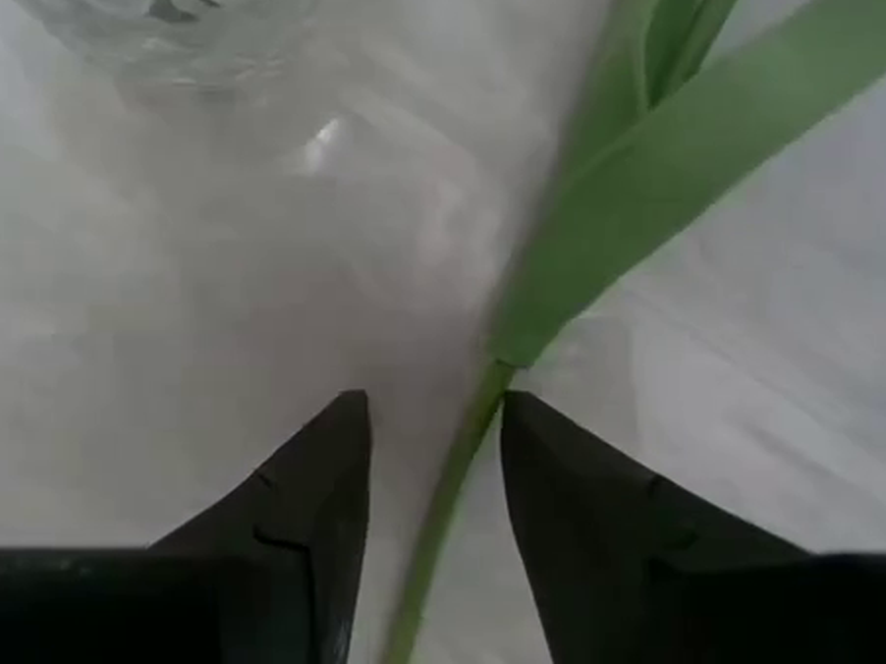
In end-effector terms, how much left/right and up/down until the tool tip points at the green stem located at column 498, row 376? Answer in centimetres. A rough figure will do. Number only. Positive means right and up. (+1, +1)
